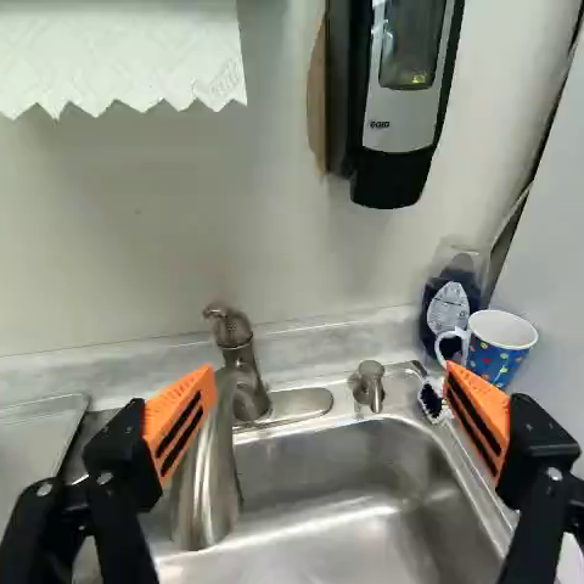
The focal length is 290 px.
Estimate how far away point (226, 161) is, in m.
0.360
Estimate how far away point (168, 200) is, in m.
0.370
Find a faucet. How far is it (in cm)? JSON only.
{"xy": [206, 495], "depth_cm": 19.9}
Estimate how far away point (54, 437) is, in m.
0.423
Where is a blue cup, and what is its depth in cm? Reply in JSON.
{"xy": [500, 340], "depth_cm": 40.0}
